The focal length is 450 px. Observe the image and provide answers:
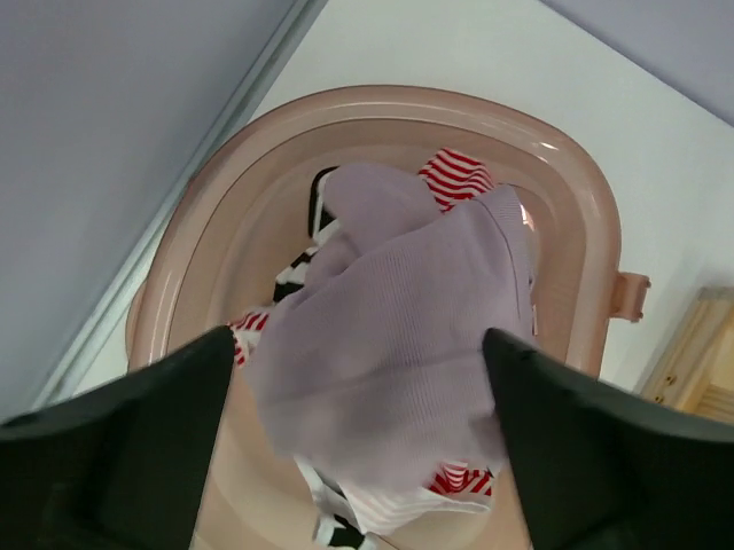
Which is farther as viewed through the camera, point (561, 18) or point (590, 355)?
point (561, 18)

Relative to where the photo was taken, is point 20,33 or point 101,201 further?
point 101,201

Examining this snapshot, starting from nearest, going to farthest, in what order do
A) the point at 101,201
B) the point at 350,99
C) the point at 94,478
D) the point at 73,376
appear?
the point at 94,478 → the point at 350,99 → the point at 101,201 → the point at 73,376

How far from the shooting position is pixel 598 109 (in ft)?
1.526

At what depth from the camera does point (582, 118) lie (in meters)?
0.464

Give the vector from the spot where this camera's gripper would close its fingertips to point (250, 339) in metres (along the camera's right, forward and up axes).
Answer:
(-0.091, 0.204, -0.029)

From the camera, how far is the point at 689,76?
17.65 inches

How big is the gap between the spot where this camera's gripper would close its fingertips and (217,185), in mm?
229

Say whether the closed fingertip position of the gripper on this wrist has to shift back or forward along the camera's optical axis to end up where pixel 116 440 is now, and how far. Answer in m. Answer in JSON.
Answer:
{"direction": "back", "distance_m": 0.073}

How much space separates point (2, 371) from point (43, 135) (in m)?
0.232

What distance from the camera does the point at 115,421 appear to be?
76 millimetres

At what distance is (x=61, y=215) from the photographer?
0.339 metres

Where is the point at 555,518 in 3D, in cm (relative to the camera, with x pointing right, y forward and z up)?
(4.0, 9.4, -5.1)

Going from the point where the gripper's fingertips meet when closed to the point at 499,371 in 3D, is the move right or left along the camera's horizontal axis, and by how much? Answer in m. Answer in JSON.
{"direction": "right", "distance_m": 0.041}

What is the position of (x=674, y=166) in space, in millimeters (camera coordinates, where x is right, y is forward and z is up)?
(323, 467, 119)

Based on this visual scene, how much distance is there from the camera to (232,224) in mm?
385

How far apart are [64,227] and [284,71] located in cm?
25.2

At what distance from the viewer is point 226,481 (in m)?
0.386

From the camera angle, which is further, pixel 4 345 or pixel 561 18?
pixel 561 18

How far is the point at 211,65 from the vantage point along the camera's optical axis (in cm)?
40.6

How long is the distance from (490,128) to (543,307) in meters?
0.163

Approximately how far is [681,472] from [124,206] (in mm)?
452

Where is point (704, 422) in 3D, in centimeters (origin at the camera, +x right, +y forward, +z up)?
(5.4, 7.1, -2.3)

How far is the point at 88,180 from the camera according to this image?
0.344 m

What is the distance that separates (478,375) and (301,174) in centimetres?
25.8

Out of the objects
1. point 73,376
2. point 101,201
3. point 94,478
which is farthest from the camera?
point 73,376

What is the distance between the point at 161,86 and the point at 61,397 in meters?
0.310
